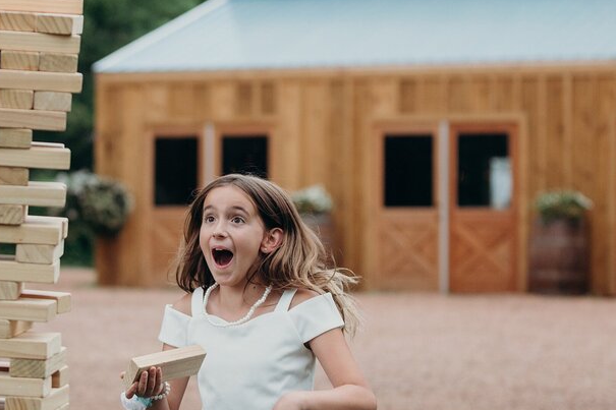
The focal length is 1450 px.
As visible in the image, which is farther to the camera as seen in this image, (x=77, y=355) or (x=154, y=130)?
(x=154, y=130)

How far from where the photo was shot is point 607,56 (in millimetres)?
18463

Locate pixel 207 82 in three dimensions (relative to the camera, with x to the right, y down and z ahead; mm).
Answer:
(-1344, -1632, 19239)

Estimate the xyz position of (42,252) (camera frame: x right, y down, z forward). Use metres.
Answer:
(-0.48, 0.09, 2.60)

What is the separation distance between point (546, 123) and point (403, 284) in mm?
2753

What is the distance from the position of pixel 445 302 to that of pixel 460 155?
2344 millimetres

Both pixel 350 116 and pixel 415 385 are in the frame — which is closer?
pixel 415 385

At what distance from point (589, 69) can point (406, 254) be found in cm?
329

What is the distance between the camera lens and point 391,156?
1914 cm

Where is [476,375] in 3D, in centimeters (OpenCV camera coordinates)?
(128, 130, 1122)

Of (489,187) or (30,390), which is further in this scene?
(489,187)

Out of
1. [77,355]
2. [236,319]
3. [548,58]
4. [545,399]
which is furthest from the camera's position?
[548,58]

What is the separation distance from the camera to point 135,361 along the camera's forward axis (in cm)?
263

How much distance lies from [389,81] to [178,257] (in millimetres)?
15777

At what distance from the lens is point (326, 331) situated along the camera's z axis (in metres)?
3.08

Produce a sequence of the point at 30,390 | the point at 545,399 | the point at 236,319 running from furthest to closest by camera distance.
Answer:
the point at 545,399, the point at 236,319, the point at 30,390

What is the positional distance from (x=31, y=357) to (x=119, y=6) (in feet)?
102

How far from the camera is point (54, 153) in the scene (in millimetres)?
2639

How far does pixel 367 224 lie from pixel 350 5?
4.04 meters

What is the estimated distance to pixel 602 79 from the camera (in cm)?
1855

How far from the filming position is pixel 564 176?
61.5 feet

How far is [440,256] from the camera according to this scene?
1890 centimetres

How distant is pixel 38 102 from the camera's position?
265cm
